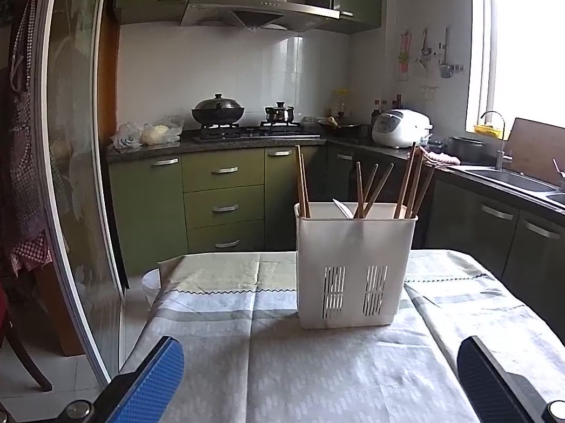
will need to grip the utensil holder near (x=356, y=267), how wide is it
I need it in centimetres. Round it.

14 cm

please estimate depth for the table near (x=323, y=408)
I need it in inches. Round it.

12 in

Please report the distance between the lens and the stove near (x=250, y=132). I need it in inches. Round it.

75 in

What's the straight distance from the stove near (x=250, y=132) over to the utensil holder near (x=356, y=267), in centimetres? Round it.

173 cm

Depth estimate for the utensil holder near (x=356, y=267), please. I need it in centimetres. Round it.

40 cm

